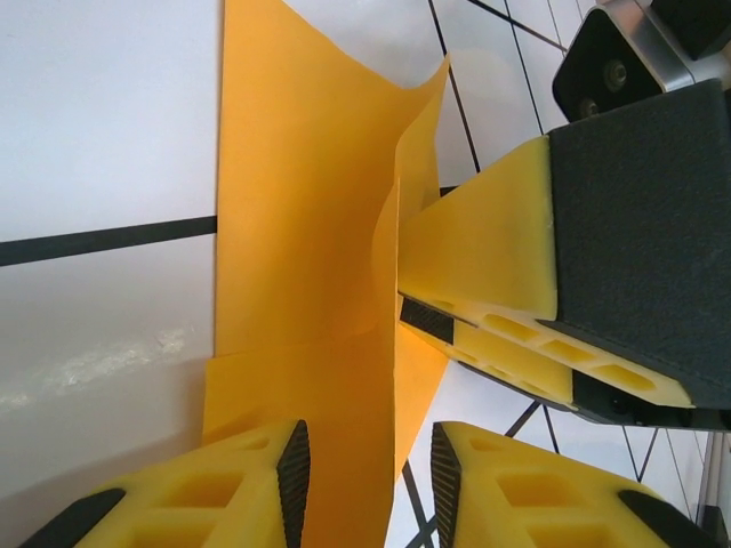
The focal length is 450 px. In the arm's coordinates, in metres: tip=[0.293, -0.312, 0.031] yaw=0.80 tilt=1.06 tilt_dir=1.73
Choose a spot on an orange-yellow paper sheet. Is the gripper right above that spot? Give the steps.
Orange-yellow paper sheet: at (328, 145)
Going straight down, the gripper lands at: (305, 438)
Gap right in the picture ~ 0.003 m
Gap up in the picture ~ 0.082 m
Picture right, in the arm's axes = (cos(yaw), sin(yaw)) = (cos(0.80), sin(0.80)) = (0.697, 0.717)
Picture up, in the arm's axes = (-sin(yaw), cos(yaw)) = (-0.717, 0.697)
Move = gap right * picture right + gap up * picture up = 0.003 * (0.697, 0.717) + 0.082 * (-0.717, 0.697) = (-0.057, 0.059) m
Goal = tip + move = (0.293, -0.312) + (-0.057, 0.059) = (0.236, -0.253) m
Distance to move = sqrt((-0.057)**2 + 0.059**2) = 0.082 m
Lined up (within 0.02 m)? 0.082 >= 0.02, so no
